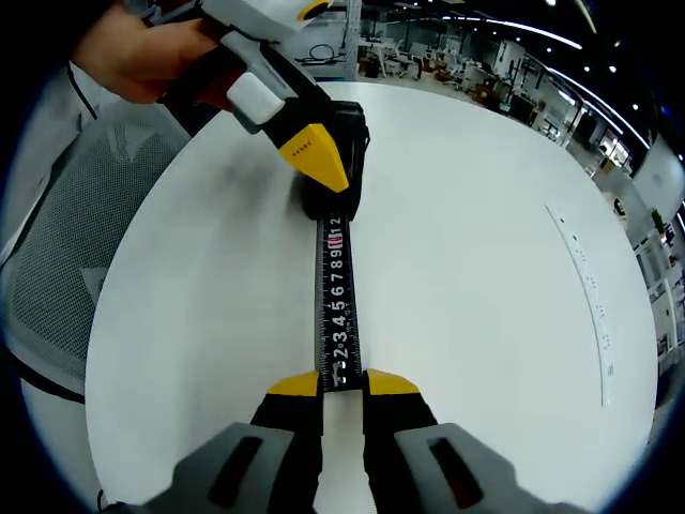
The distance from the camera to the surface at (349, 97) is thirty-six centimetres.
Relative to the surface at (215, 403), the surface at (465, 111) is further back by twenty-nine centimetres.
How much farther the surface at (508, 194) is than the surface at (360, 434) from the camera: twelve centimetres.
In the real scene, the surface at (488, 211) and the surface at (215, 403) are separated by thirty centimetres, point to point.
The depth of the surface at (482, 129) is thirty-five centimetres.
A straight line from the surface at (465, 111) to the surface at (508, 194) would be thirty-three centimetres long.
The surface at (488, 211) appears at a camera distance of twenty-one centimetres.
